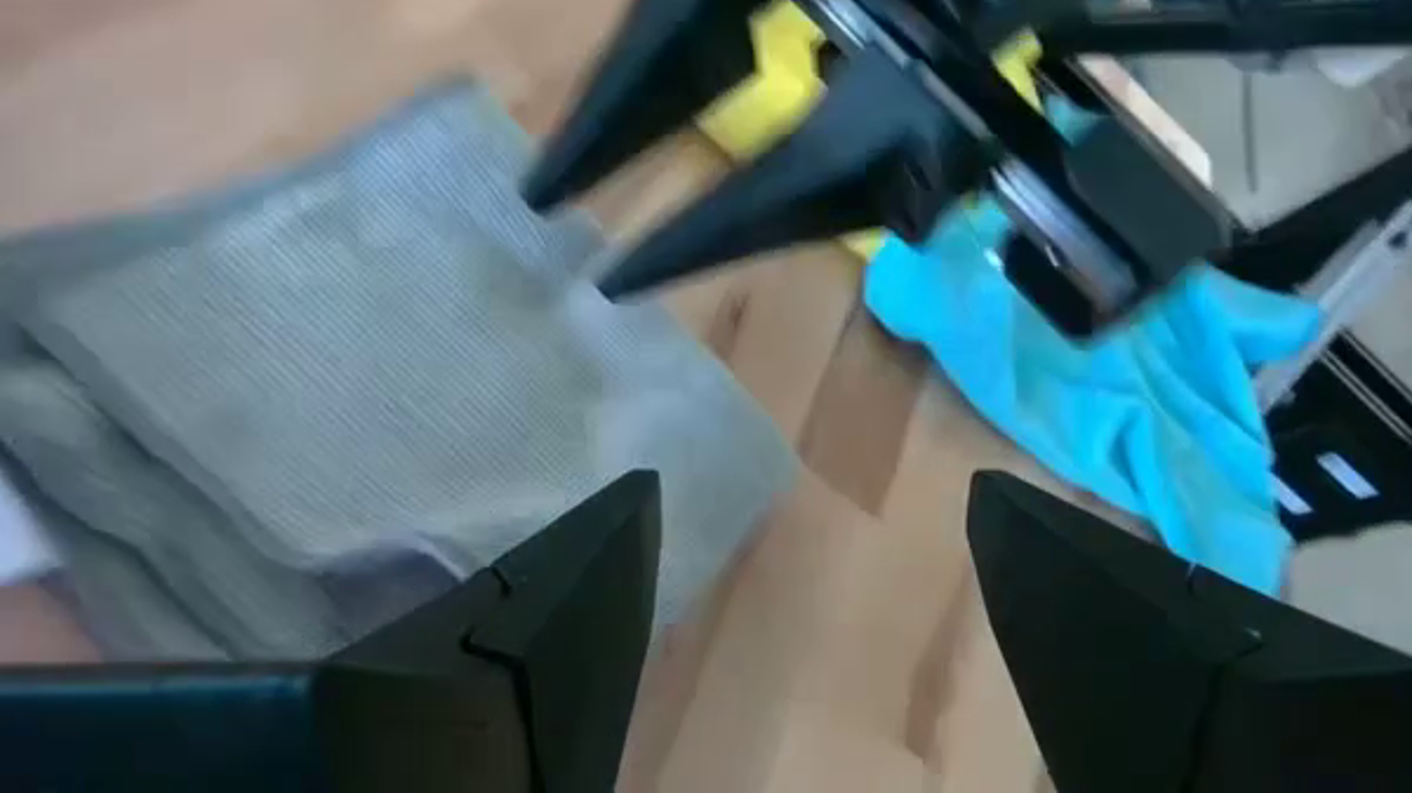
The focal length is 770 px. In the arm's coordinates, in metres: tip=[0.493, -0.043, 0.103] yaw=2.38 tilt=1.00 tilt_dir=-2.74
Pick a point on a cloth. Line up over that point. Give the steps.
Cloth: at (1126, 405)
Spot straight below the gripper: (569, 643)
Offset right in the image ≈ 0.232 m
Offset up in the image ≈ 0.120 m
Image right, in the arm's axes = (cos(yaw), sin(yaw)) = (cos(2.38), sin(2.38)) = (-0.724, 0.690)
Image up, in the arm's axes = (-sin(yaw), cos(yaw)) = (-0.690, -0.724)
Move = offset right × image right + offset up × image up = 0.232 × (-0.724, 0.690) + 0.120 × (-0.690, -0.724) = (-0.251, 0.073) m
Goal = tip + move = (0.493, -0.043) + (-0.251, 0.073) = (0.242, 0.030) m
Length of the move = √((-0.251)² + 0.073²) = 0.261 m
Lined up to begin with (within 0.02 m)? 0.261 ≥ 0.02, so no
